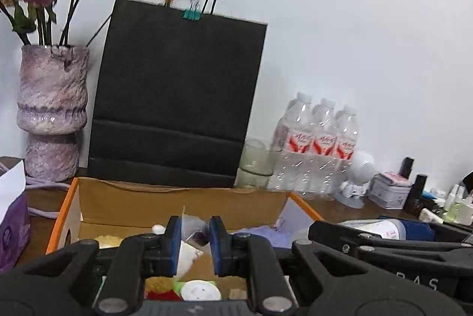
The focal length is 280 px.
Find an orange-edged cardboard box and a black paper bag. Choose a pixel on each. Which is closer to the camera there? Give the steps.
Orange-edged cardboard box: at (96, 207), depth ≈ 36.7 cm
Black paper bag: at (178, 80), depth ≈ 43.1 cm
Compare the depths: 36.7 < 43.1
Closer to the camera: orange-edged cardboard box
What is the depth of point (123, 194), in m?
0.37
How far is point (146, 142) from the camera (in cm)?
45.0
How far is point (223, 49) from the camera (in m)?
0.42
